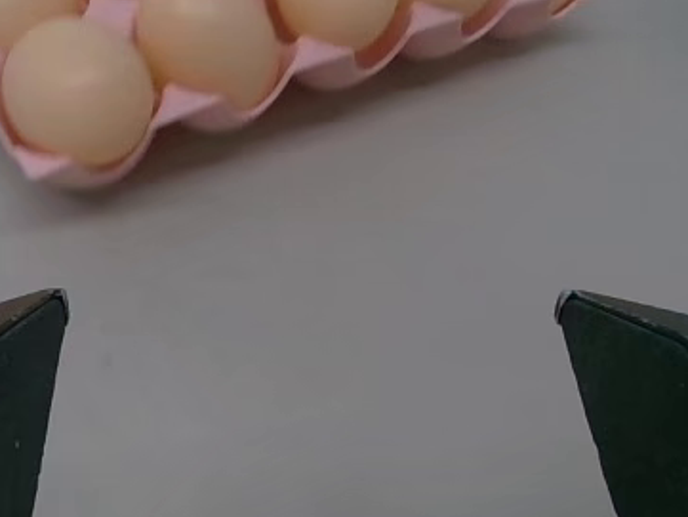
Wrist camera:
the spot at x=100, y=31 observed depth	20.2 centimeters
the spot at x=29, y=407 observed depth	8.1 centimeters
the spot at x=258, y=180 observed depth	23.4 centimeters
